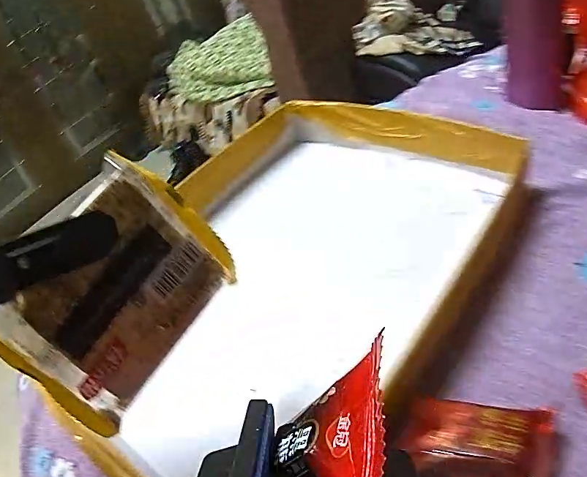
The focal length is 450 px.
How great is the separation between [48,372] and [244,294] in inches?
6.32

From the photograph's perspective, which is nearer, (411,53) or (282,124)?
(282,124)

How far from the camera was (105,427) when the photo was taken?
0.527ft

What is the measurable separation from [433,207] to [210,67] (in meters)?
1.745

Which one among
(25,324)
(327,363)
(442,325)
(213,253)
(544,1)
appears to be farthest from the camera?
(544,1)

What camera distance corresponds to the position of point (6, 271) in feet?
0.373

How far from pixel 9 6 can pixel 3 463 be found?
2.542 meters

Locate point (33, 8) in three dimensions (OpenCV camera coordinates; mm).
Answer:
(-1623, -1511, 2234)

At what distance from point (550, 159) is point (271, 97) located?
140.1cm

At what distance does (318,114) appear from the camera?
1.306ft

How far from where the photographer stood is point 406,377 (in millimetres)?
193

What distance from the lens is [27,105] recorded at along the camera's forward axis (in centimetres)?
245.9

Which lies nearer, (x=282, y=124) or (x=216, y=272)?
(x=216, y=272)

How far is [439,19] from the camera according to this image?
1.403m

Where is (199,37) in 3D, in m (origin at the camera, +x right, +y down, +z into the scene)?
(-0.687, -1.496, 3.046)

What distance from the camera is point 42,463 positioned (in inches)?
9.26

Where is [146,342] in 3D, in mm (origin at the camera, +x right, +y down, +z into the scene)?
(-58, 40, 168)

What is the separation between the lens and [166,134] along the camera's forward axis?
2.426 metres

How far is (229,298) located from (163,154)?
2.558 m

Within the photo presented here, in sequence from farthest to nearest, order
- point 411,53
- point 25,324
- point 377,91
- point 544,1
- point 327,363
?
point 377,91 → point 411,53 → point 544,1 → point 327,363 → point 25,324

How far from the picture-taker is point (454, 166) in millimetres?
334

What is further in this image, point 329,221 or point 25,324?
point 329,221

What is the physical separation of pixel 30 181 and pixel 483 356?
10.077 ft
